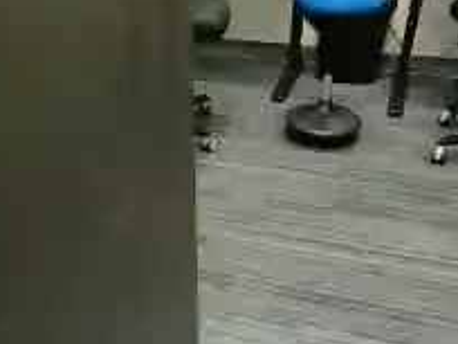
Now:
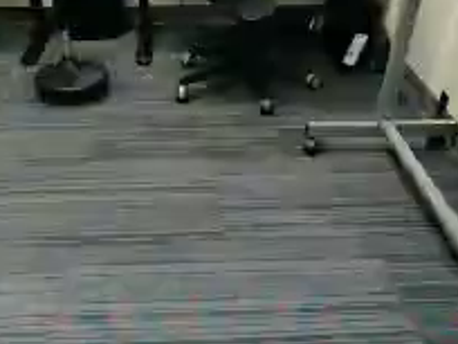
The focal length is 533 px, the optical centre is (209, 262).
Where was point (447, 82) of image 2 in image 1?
out of view
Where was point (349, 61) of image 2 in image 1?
out of view
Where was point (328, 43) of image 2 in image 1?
out of view
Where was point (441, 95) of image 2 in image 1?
out of view
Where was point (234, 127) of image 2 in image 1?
out of view
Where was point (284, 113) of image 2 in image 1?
out of view
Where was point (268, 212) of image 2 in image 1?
out of view
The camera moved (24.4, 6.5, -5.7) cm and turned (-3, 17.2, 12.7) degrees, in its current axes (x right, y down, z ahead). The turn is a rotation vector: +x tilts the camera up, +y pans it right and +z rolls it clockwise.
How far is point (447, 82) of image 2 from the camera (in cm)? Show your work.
Match in image 1: out of view, so can't triangulate
Estimated depth ≈ 201.6 cm
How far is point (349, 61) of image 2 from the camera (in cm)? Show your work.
Match in image 1: out of view, so can't triangulate
Estimated depth ≈ 247.3 cm
